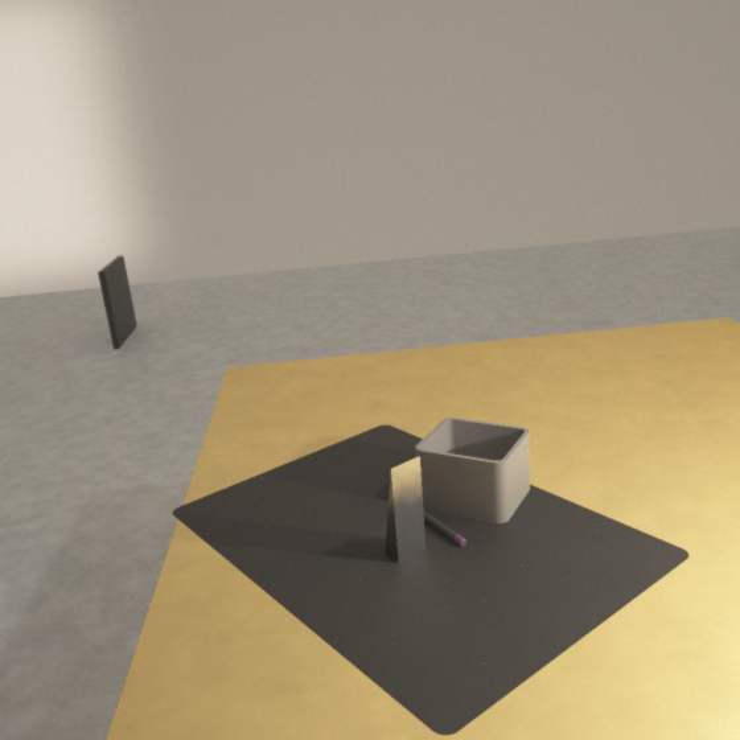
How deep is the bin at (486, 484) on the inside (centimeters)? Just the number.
7.7
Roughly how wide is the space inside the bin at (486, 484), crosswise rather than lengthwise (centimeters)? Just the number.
9.6
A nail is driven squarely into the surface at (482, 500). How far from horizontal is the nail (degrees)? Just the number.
0
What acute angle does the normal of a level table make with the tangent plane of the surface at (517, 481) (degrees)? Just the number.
0
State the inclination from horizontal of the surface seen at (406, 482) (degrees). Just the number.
90
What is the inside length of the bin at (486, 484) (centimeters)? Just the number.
11.0
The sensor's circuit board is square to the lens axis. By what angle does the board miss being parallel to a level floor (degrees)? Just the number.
70
